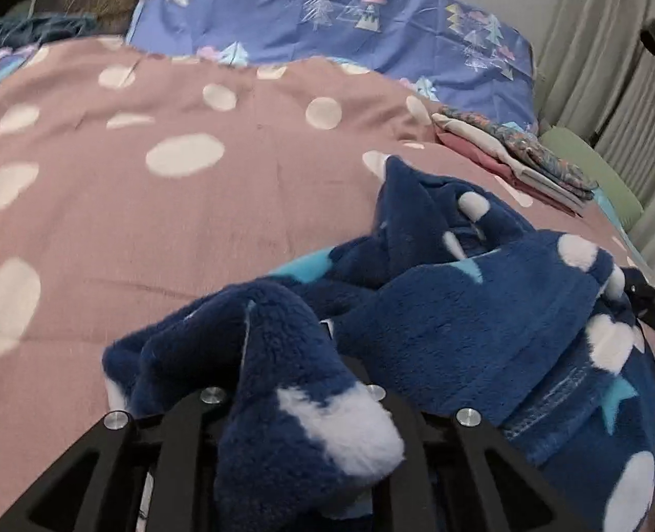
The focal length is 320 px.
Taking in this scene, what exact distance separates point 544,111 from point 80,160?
178.7 cm

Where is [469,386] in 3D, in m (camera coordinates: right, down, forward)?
(0.055, 0.046, 0.106)

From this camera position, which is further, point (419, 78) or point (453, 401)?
point (419, 78)

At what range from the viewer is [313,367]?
0.074m

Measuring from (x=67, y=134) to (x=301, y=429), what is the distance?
1.343ft

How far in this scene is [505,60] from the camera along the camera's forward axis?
35.75 inches

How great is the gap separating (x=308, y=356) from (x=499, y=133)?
1.662 ft

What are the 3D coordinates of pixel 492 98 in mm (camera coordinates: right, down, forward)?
(635, -607, 937)

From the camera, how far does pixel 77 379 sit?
10.9 centimetres

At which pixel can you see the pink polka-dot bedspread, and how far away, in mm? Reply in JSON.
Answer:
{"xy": [143, 209], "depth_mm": 188}

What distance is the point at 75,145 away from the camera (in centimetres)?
24.1

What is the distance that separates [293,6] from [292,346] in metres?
1.024

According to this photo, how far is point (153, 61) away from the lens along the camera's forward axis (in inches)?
18.04

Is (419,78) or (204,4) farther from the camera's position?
(419,78)

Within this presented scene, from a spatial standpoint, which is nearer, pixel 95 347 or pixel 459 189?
pixel 95 347

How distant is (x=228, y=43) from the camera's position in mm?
707

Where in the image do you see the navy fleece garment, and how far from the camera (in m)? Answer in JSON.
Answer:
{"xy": [475, 331], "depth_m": 0.119}

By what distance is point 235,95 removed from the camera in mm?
513

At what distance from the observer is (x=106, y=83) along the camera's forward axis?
1.192 ft
